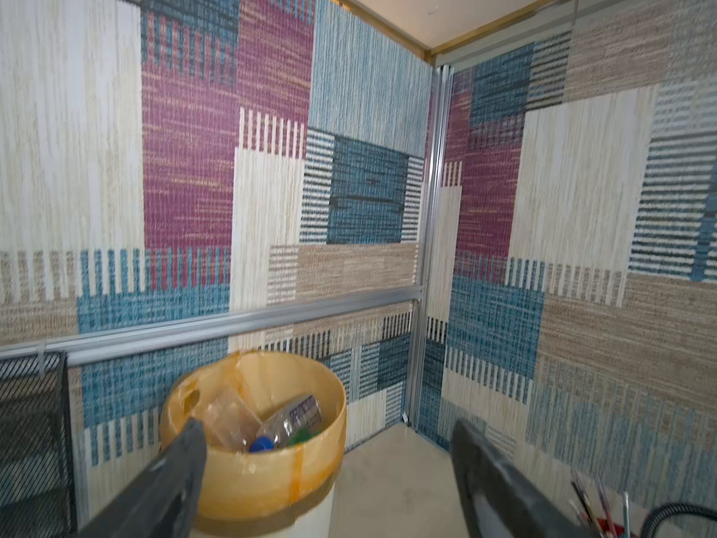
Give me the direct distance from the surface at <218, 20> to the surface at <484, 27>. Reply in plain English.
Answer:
The distance from the surface at <218, 20> to the surface at <484, 27> is 0.613 m.
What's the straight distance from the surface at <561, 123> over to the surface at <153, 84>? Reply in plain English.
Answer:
Measured in 3D, the distance from the surface at <561, 123> to the surface at <153, 84> is 0.738 m.
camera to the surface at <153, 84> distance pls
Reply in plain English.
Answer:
In camera coordinates, the surface at <153, 84> has a depth of 0.382 m.
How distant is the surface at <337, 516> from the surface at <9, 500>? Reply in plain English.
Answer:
The actual distance between the surface at <9, 500> and the surface at <337, 516> is close to 0.516 m.
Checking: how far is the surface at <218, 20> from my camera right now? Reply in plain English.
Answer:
Along the camera's viewing axis, the surface at <218, 20> is 0.422 m out.
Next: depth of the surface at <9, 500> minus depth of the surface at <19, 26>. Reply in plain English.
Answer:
The depth of the surface at <9, 500> minus the depth of the surface at <19, 26> comes out to 0.065 m.
